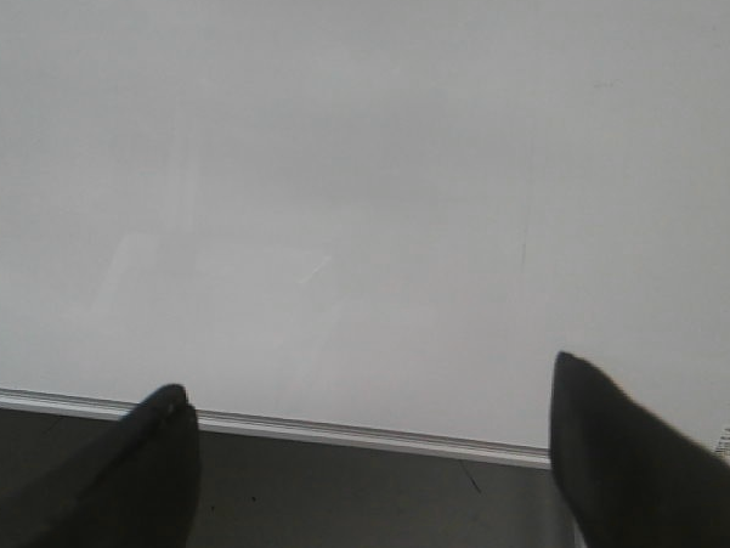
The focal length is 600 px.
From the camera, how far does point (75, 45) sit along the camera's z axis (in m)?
0.296

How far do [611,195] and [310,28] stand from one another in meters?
0.175

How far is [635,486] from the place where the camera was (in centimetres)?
8.5

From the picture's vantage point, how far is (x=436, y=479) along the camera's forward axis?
3.508ft

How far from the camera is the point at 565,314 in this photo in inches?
13.98

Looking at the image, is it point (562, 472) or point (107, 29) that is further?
point (107, 29)

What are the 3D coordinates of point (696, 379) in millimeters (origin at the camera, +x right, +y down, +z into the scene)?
(204, 65, 371)

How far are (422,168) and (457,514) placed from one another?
873 millimetres

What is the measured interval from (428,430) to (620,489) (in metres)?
0.336

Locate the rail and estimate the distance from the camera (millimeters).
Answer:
[346,430], 422 millimeters

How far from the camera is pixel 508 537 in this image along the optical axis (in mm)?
1025

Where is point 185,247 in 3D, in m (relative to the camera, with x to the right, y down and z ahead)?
(-0.106, -0.016, 0.353)

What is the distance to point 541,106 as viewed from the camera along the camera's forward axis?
0.960 feet

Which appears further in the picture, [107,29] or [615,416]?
[107,29]

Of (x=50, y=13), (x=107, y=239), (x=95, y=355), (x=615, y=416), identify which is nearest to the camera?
(x=615, y=416)

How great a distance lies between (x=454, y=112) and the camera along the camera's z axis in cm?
29.7

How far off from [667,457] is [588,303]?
283mm

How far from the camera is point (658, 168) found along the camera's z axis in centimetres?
30.4
